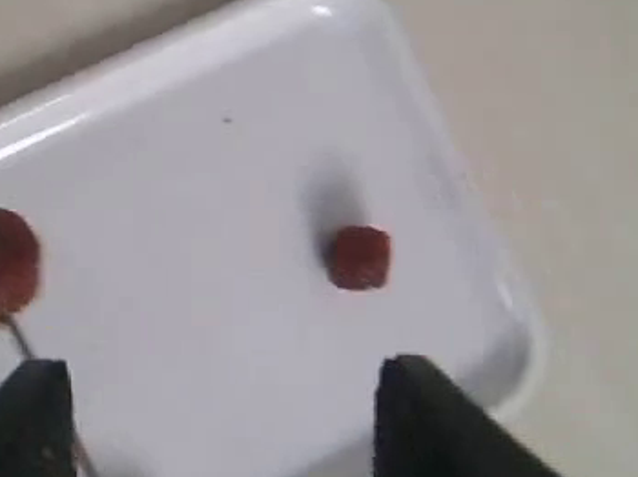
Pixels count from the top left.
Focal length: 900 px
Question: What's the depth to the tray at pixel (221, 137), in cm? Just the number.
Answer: 34.3

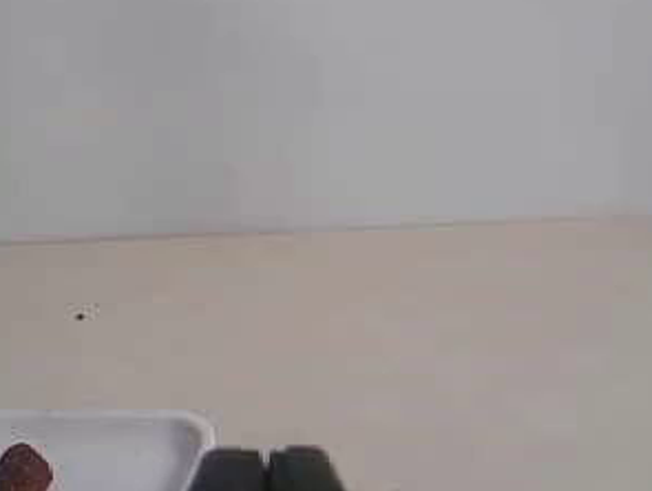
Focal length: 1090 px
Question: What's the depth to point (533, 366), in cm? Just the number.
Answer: 53.9

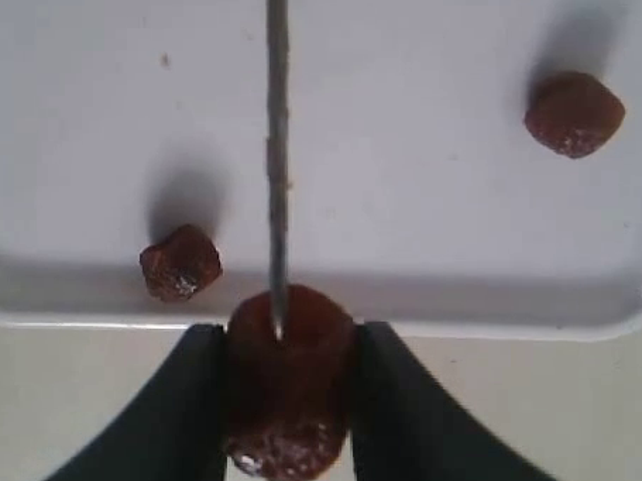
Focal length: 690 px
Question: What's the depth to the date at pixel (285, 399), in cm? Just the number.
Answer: 10.5

